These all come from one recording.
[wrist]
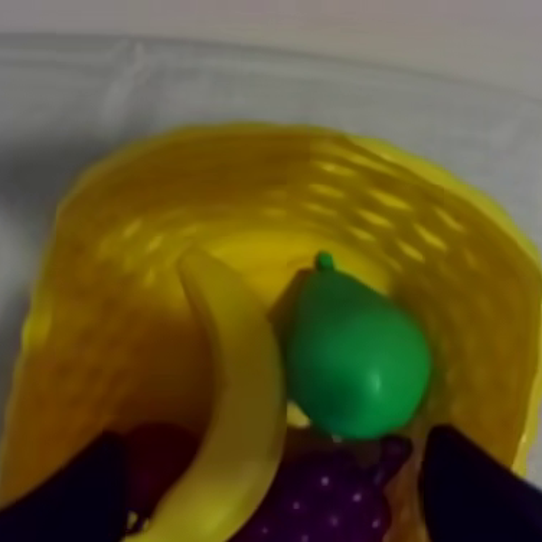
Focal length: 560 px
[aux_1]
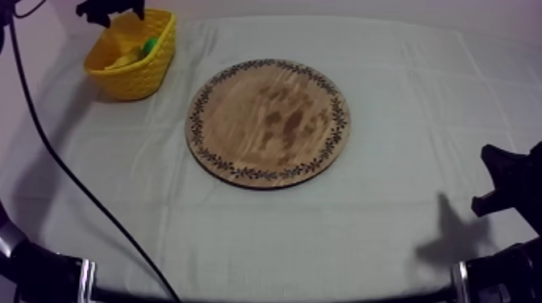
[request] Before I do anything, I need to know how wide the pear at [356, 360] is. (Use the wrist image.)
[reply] 0.065 m
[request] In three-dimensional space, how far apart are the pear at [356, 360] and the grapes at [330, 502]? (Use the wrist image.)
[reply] 0.058 m
